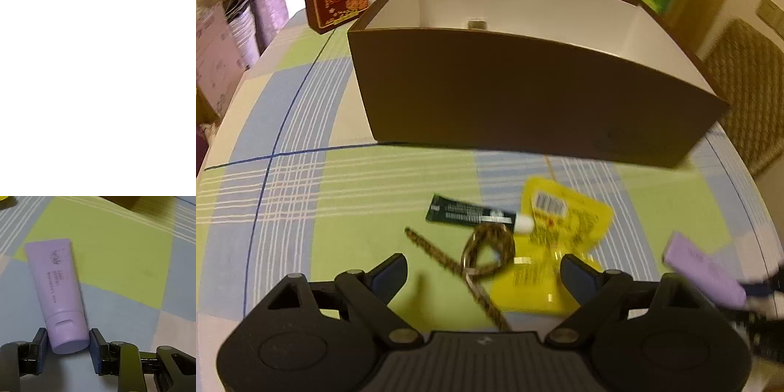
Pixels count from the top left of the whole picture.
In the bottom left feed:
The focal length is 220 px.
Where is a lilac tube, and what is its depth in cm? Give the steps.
Position in the image: (56, 285)
Endpoints: (38, 300), (81, 291)
Size in the image = √((81 - 38)² + (300 - 291)²) = 44 px
Physical size ≈ 2.9 cm
Distance = focal length × physical size / size in the image = 220 × 2.9 / 44 = 14.5 cm
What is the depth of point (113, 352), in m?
0.10
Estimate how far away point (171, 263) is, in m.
0.21
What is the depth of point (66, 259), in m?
0.17
